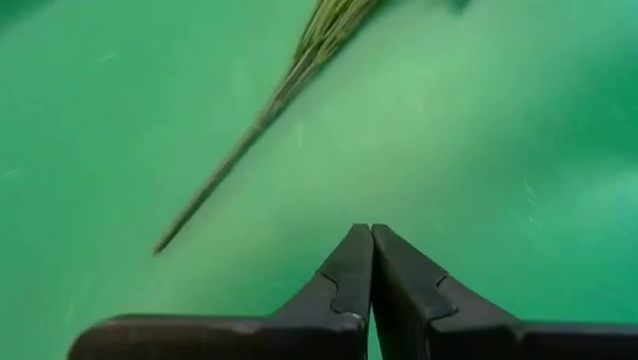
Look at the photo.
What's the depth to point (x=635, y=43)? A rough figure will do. about 9 in
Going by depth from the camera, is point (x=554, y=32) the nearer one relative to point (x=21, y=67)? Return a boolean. false
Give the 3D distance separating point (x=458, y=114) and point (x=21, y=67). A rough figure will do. about 9 in
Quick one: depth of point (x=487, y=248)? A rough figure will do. about 8 in
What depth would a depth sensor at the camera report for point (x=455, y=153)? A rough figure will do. about 8 in
